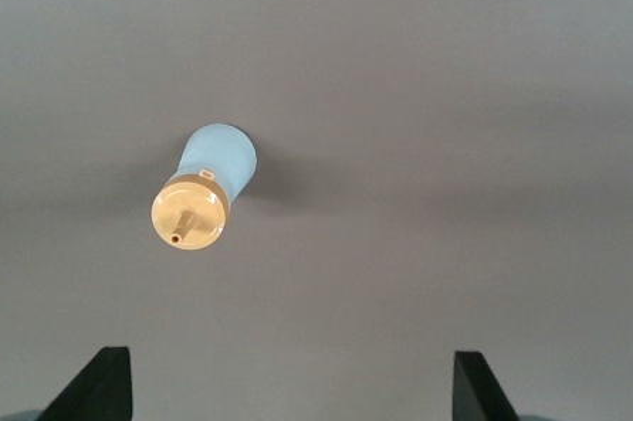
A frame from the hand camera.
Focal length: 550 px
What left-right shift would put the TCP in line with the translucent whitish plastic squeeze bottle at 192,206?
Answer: Relative to the jaws, the side-to-side position of the translucent whitish plastic squeeze bottle at 192,206 is 0.087 m to the left.
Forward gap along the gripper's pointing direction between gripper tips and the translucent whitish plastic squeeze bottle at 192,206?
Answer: Looking down the gripper's axis, the fingertips are behind the translucent whitish plastic squeeze bottle at 192,206 by 0.230 m.
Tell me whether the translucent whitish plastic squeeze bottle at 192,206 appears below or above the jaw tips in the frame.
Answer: The translucent whitish plastic squeeze bottle at 192,206 appears above the jaw tips in the frame.
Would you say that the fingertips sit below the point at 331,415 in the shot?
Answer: No.
